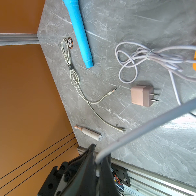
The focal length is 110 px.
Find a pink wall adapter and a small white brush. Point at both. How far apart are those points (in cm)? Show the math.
Pink wall adapter: pixel (142, 95), depth ≈ 25.2 cm
Small white brush: pixel (90, 134), depth ≈ 50.1 cm
Offset across the image ≈ 21.1 cm
Depth offset = 50.1 − 25.2 = 24.9 cm
Total distance = √(offset across the image² + depth offset²) = √(21.1² + 24.9²) = 32.6 cm
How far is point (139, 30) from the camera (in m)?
0.239
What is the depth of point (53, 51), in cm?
56.9
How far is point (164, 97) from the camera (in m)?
0.245
